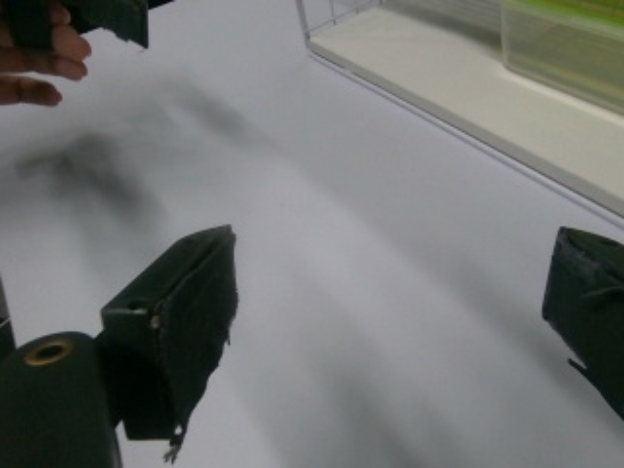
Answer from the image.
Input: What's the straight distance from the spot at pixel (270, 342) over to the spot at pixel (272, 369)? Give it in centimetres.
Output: 1.3 centimeters
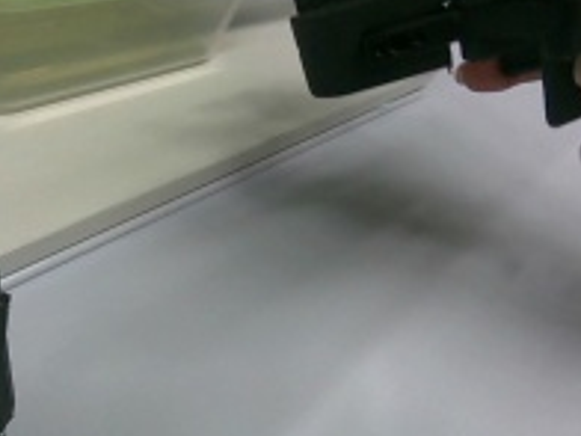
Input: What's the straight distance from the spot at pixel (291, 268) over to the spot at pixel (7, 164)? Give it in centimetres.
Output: 10.1 centimeters
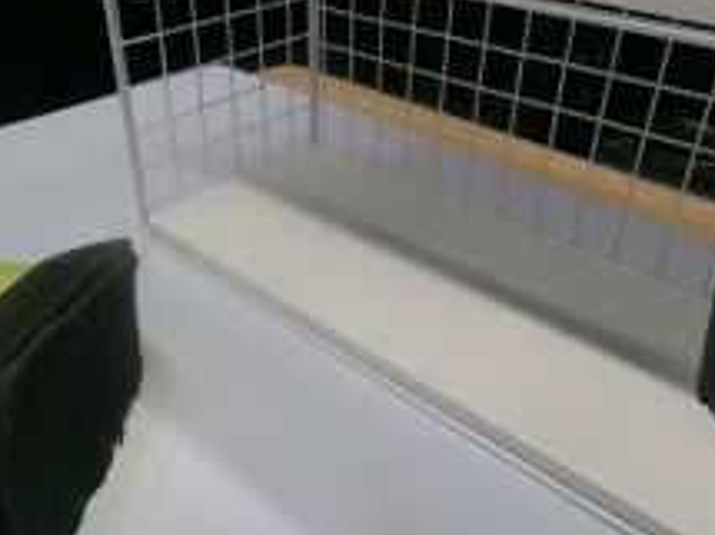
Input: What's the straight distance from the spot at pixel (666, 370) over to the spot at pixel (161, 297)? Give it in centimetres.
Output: 26.3 centimeters
